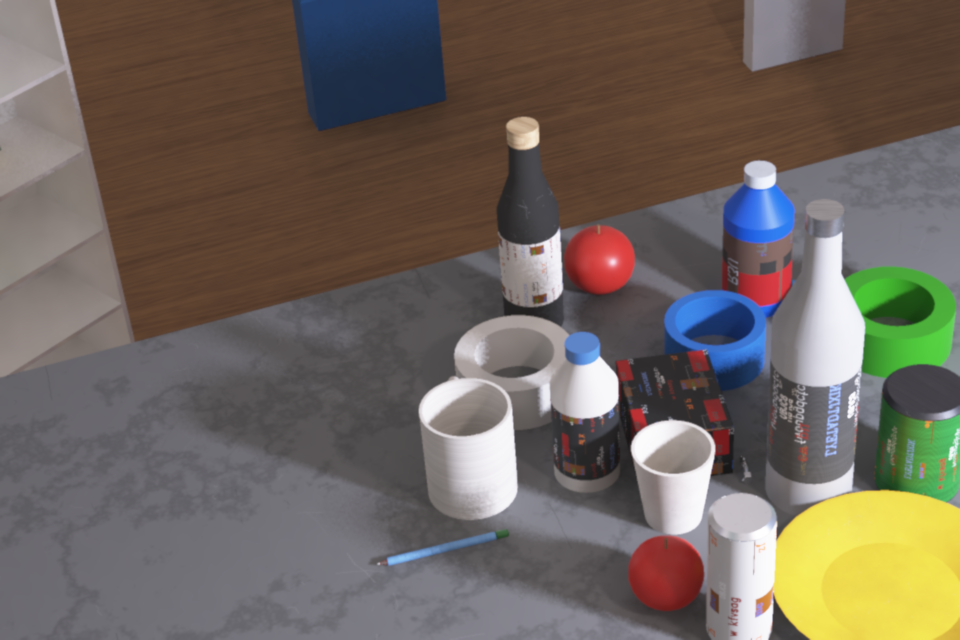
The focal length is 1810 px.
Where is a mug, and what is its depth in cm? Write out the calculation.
Pixel: (468, 462)
Edges: (463, 378), (473, 519)
Apparent size = √((473 - 463)² + (519 - 378)²) = 141 px
Actual size ≈ 12.5 cm
Distance = focal length · actual size / apparent size = 1810 · 12.5 / 141 = 160.5 cm
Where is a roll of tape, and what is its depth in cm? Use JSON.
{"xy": [721, 322], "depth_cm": 178.9}
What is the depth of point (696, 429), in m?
1.58
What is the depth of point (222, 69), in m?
4.18
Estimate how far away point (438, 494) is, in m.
1.61
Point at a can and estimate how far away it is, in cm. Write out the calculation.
Pixel: (919, 432)
Edges: (915, 493), (927, 364)
Apparent size = √((927 - 915)² + (493 - 364)²) = 130 px
Actual size ≈ 11.3 cm
Distance = focal length · actual size / apparent size = 1810 · 11.3 / 130 = 157.3 cm
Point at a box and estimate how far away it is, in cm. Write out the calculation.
Pixel: (675, 399)
Edges: (622, 423), (727, 410)
Apparent size = √((727 - 622)² + (423 - 410)²) = 106 px
Actual size ≈ 9.7 cm
Distance = focal length · actual size / apparent size = 1810 · 9.7 / 106 = 165.6 cm
